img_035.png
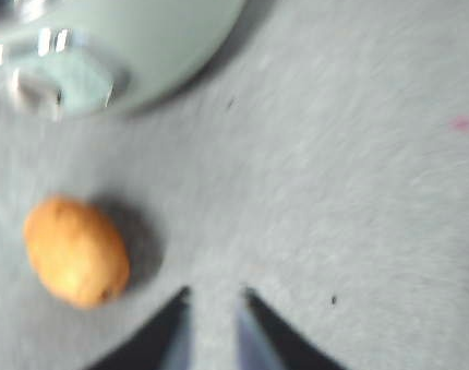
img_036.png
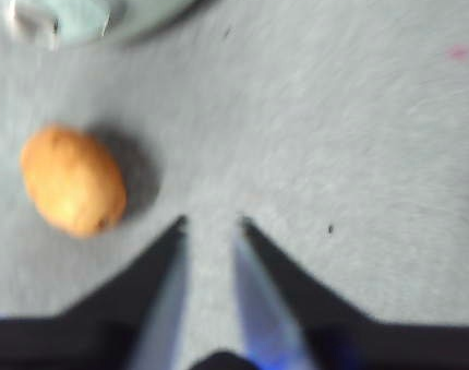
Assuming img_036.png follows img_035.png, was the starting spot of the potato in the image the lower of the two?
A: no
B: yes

B

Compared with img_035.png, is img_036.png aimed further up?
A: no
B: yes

A

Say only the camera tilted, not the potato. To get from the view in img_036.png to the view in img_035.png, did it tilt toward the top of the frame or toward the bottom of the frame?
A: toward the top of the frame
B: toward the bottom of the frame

A

